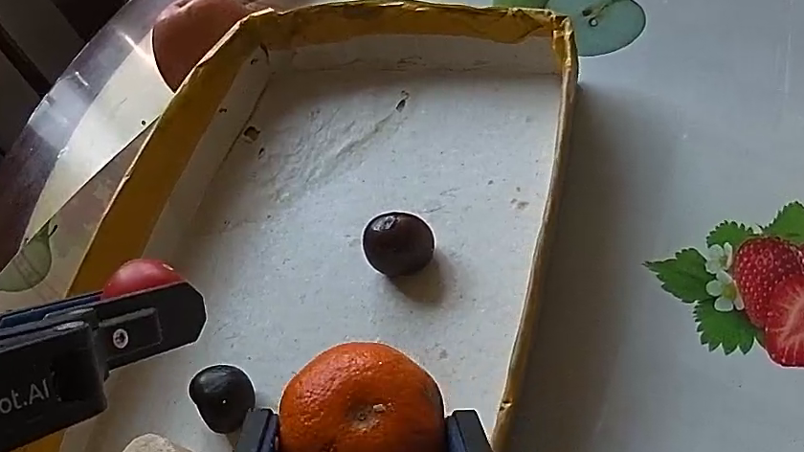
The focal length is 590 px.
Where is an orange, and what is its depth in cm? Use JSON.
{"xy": [361, 417], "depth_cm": 11.0}
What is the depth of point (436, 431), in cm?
11.3
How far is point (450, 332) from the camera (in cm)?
22.2
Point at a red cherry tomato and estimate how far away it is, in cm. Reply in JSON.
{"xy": [143, 274], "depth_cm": 18.0}
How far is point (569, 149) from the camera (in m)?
0.25
